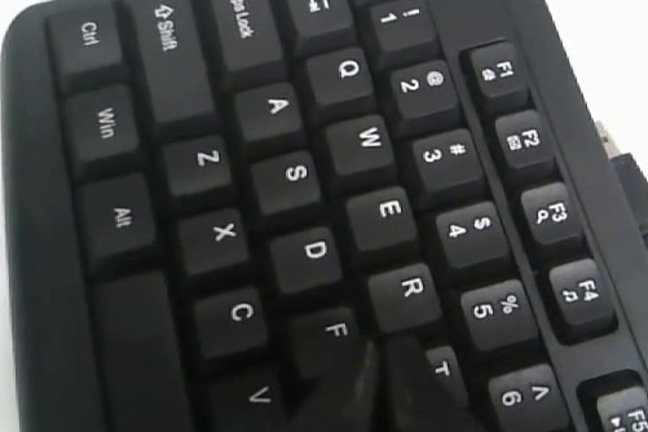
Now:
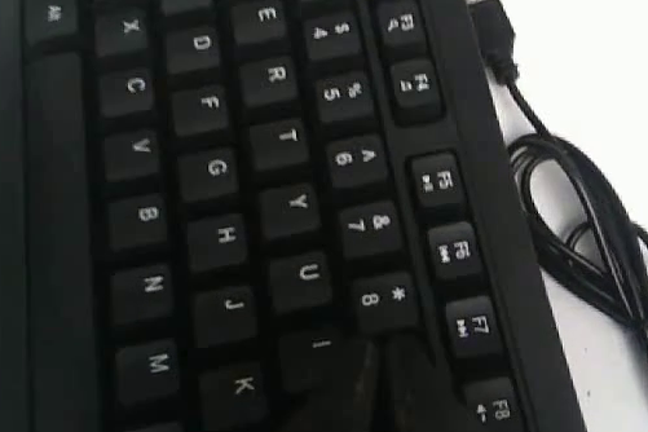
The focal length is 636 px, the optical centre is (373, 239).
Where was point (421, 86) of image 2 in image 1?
[588, 293]
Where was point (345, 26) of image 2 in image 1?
[486, 218]
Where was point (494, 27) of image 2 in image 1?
[637, 191]
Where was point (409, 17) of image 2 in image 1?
[560, 203]
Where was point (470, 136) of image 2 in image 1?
out of view
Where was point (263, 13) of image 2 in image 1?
[384, 204]
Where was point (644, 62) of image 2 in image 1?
out of view
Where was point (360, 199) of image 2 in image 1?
out of view
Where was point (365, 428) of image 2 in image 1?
on the gripper
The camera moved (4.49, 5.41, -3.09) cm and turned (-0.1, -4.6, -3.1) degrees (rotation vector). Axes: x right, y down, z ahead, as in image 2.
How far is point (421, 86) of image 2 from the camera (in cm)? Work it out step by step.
Same point in image 1: (588, 293)
Lens distortion: small
Corrected for the turn = (588, 293) rotated by (0.1, 4.6, 3.1) degrees = (643, 307)
Parallax in x = 643 - 421 = 222 px
Pixels from centre = 643 - 373 = 270 px
Depth = (focal length * move right - pixels from centre * move ahead) / parallax = (636 * 4.49 - 270 * (-3.09)) / 222 = (2855.64 - (-834.3)) / 222 = 3689.94 / 222 = 16.6 cm
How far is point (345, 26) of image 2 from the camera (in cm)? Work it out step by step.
Same point in image 1: (486, 218)
Lens distortion: small
Corrected for the turn = (486, 218) rotated by (0.1, 4.6, 3.1) degrees = (541, 224)
Parallax in y = 224 - 26 = 198 px
Pixels from centre = 224 - 239 = -15 px
Depth = (focal length * move down - pixels from centre * move ahead) / parallax = (636 * 5.41 - (-15) * (-3.09)) / 198 = (3440.76 - 46.35) / 198 = 3394.41 / 198 = 17.1 cm
